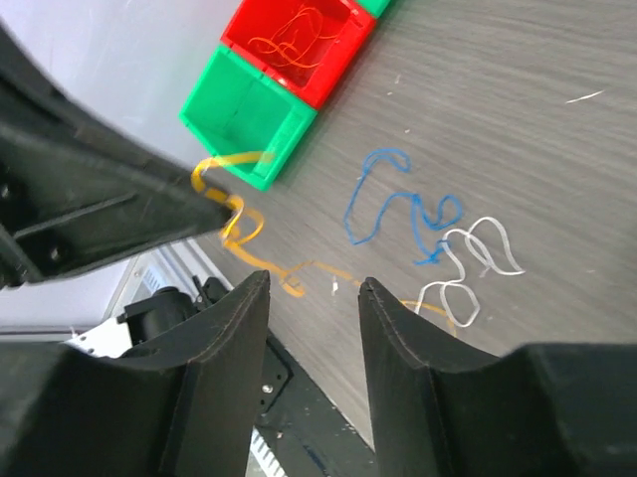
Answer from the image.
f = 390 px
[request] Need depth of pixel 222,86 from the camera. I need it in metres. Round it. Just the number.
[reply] 0.56
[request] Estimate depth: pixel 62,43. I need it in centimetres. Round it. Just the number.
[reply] 49
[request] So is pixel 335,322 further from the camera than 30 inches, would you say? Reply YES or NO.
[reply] NO
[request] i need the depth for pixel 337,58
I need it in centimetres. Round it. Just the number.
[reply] 45
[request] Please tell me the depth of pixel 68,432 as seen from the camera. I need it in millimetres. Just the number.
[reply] 35
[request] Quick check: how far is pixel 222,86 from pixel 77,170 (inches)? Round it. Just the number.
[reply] 18
